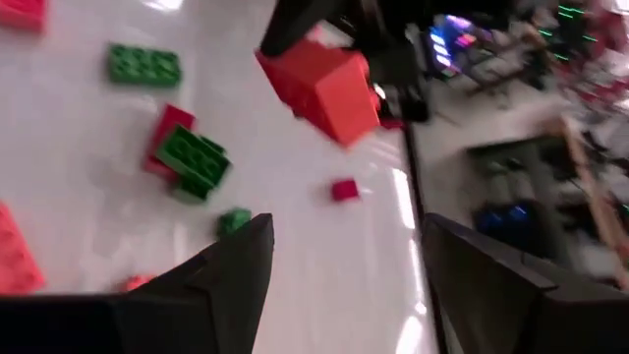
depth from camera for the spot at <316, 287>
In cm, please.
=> Approximately 38.9 cm
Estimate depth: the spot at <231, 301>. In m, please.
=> Approximately 0.070 m
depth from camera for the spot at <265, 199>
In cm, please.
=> Approximately 37.7 cm
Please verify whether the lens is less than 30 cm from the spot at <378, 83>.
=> Yes
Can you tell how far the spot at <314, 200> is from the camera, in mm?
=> Approximately 430 mm
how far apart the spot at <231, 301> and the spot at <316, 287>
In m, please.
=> Approximately 0.337 m
